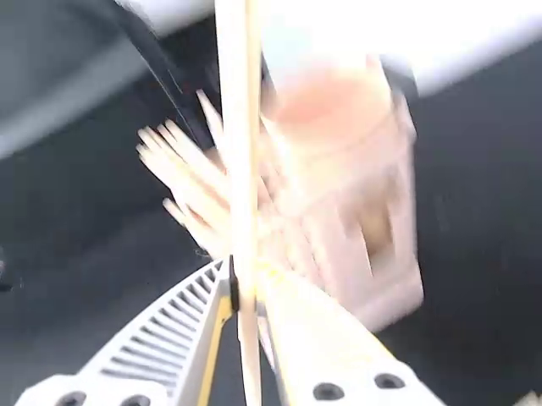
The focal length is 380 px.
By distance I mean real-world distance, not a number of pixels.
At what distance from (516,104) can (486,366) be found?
0.785 ft

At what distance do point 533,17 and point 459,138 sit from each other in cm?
18.2

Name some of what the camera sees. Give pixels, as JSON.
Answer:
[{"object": "chopstick", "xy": [237, 128]}]

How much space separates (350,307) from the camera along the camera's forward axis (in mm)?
287

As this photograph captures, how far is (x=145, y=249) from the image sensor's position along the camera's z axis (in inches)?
16.38

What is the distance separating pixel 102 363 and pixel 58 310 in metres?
0.390

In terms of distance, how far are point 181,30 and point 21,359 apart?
393 millimetres

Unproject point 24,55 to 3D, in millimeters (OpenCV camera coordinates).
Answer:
(-263, -159, 408)

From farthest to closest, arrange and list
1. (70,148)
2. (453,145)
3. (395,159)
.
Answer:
(70,148)
(453,145)
(395,159)

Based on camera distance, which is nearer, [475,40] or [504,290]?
[504,290]

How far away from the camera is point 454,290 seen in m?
0.273

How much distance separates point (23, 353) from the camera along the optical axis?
0.387 meters

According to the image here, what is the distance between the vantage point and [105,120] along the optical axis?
0.474 metres

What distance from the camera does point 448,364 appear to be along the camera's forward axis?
0.247 metres

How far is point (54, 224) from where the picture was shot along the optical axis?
507 millimetres

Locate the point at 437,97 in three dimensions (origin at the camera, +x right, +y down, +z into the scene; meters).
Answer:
(0.170, -0.108, 0.390)

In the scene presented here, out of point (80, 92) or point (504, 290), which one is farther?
point (80, 92)

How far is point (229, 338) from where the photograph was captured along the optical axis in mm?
313
